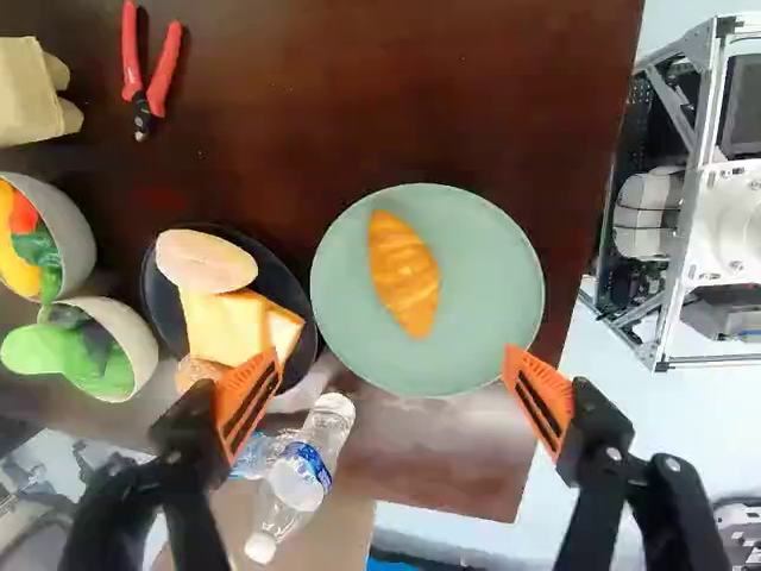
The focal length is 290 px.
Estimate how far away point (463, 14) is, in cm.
22.6
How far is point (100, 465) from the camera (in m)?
2.098
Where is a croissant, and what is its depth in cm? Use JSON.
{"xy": [403, 275], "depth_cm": 27.2}
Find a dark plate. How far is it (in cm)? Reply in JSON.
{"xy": [304, 352], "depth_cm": 38.2}
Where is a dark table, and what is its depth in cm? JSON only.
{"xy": [415, 71], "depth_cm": 24.8}
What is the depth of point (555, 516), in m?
1.491
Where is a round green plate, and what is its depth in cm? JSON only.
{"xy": [494, 287], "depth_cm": 30.3}
